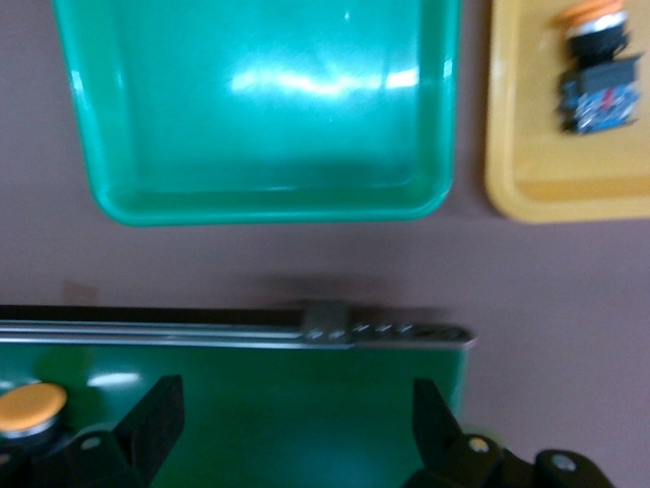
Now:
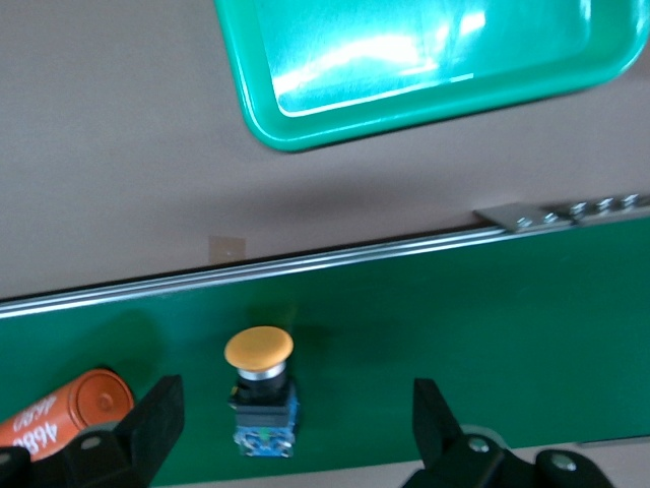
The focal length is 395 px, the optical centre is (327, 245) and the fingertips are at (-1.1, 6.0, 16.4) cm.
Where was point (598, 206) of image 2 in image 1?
[378, 332]
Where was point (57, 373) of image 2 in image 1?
out of view
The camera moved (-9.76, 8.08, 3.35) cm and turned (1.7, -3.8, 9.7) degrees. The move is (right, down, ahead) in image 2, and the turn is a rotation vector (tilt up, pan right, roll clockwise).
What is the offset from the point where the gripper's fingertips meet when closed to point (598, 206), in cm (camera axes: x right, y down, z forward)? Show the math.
Same point in image 1: (378, 332)
Lens distortion: small
Without the rotation = (378, 332) rotated by (-1.7, 3.8, -9.7) degrees = (420, 333)
Disparity in x = 420 - 598 = -178 px
Pixels from centre = 420 - 327 = 93 px
Depth = (focal length * move right - pixels from centre * move ahead) / disparity = (395 * (-9.76) - 93 * 3.35) / (-178) = (-3855.2 - 311.55) / (-178) = -4166.75 / (-178) = 23.4 cm
Right of the camera ≈ 16.3 cm
Down from the camera ≈ -2.3 cm
From the fingertips = (right, down, depth) - fingertips = (16.3, -2.3, 23.4) - (-1.1, 6.0, 16.4) = (17.4, -8.3, 7.0) cm
Is that point where the fingertips would close? no
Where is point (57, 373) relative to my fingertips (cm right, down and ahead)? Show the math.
Same point in image 1: out of view, so can't triangulate
Depth by eye ≈ 26.0 cm
Right of the camera ≈ -18.1 cm
Down from the camera ≈ 8.5 cm
From the fingertips = (right, down, depth) - fingertips = (-18.1, 8.5, 26.0) - (-1.1, 6.0, 16.4) = (-17.0, 2.5, 9.6) cm
Is that point where the fingertips would close? no
